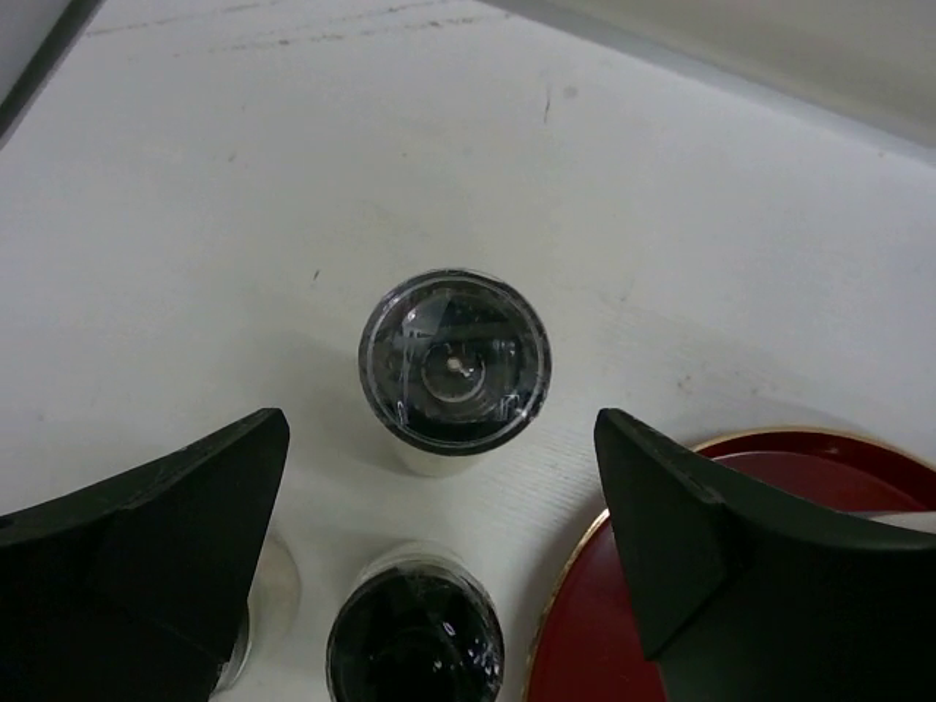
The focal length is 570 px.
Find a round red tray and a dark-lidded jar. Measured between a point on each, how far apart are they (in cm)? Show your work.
Round red tray: pixel (587, 657), depth ≈ 28.3 cm
Dark-lidded jar: pixel (417, 636), depth ≈ 17.4 cm
Offset in the image plane ≈ 10.0 cm
Depth offset = 28.3 - 17.4 = 10.9 cm
Distance = √(offset in the image plane² + depth offset²) = √(10.0² + 10.9²) = 14.8 cm
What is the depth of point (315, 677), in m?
0.274
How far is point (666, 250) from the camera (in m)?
0.347
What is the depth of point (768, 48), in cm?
38.5
